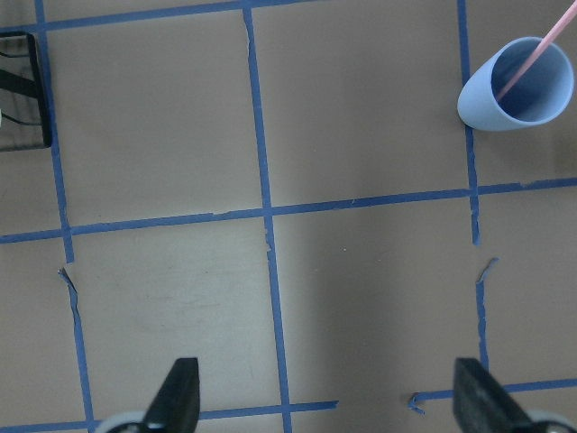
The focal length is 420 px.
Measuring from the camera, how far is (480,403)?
11.5 cm

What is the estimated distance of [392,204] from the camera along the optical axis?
19.44 inches

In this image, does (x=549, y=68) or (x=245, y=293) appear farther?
(x=245, y=293)

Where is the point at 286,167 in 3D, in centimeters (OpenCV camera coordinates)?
(-1.1, -5.7, 49.3)

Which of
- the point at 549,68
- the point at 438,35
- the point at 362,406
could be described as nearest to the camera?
the point at 549,68

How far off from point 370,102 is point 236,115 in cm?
15.5

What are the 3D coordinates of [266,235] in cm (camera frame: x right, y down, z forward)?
(-3.5, 2.3, 50.1)

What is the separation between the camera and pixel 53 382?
52.2 centimetres

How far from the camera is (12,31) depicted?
1.584 feet

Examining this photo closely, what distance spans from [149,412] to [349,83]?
437mm

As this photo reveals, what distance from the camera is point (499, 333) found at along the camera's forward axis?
504mm

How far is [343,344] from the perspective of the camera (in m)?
0.511

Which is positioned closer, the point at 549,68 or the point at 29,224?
the point at 549,68

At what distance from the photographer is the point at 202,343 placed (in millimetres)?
514

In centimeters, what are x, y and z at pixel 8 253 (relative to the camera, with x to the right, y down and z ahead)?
(-34.7, 4.4, 50.8)

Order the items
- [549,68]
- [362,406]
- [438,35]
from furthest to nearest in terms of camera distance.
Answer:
1. [362,406]
2. [438,35]
3. [549,68]

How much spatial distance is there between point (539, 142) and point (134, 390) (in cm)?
56.7

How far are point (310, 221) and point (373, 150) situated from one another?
0.111 m

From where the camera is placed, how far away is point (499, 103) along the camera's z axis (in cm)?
48.3

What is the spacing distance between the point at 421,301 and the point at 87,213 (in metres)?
0.412

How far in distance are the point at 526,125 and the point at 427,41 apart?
166 millimetres

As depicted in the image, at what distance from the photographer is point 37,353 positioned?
1.703ft

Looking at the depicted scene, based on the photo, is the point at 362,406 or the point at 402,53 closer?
the point at 402,53
